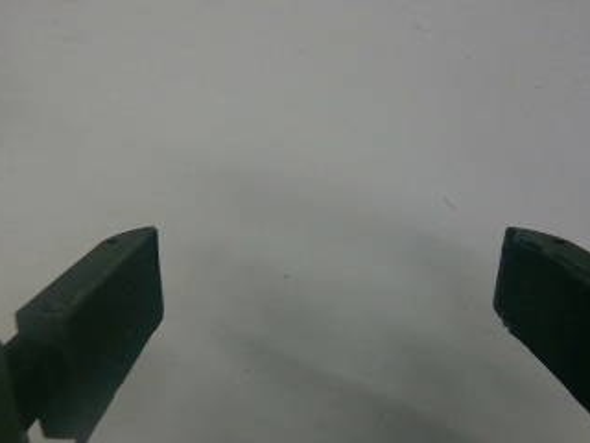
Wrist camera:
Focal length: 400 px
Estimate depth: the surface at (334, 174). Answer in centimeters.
15.6
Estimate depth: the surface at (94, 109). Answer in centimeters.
17.2
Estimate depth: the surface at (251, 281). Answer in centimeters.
13.4
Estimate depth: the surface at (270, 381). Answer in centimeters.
11.9
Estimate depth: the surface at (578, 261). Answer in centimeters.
7.6
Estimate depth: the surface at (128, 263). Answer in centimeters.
7.7
